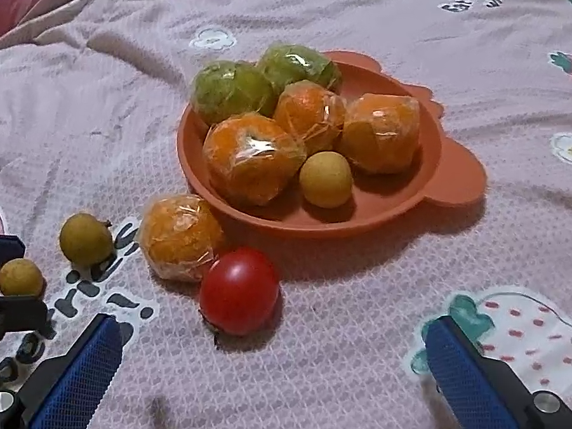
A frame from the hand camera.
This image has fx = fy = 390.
From the small fruit at <86, 240> to the orange plate at <445, 175> it is 16.4 cm.
To grasp the red tomato, the gripper must open about 2.8 cm.
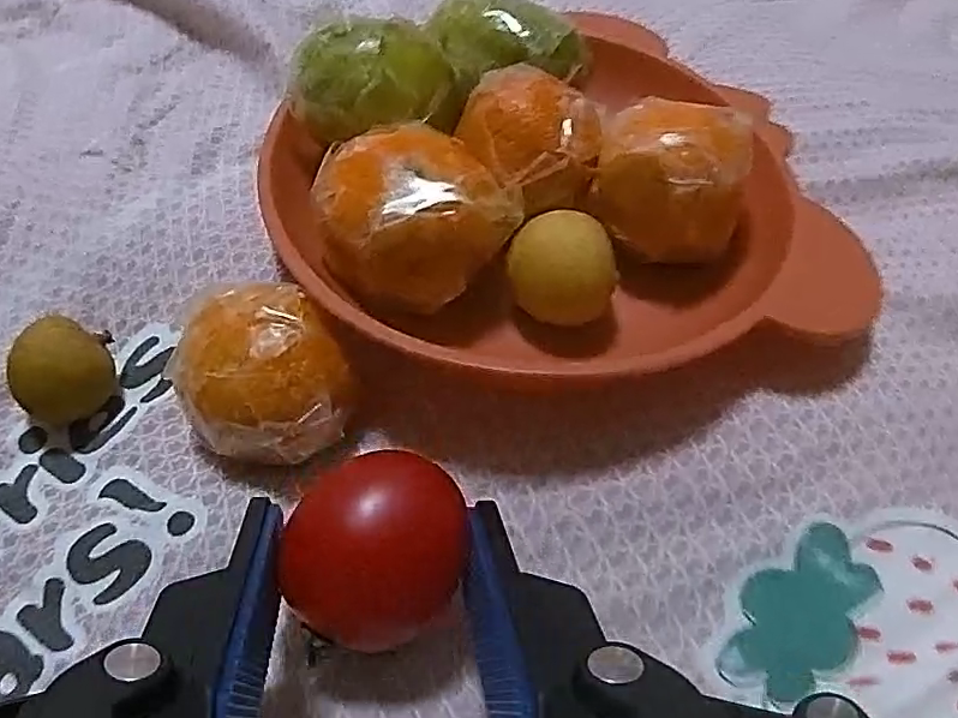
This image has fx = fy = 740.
From the small fruit at <63, 377> to the red tomato at <376, 539> it is 9.1 cm.
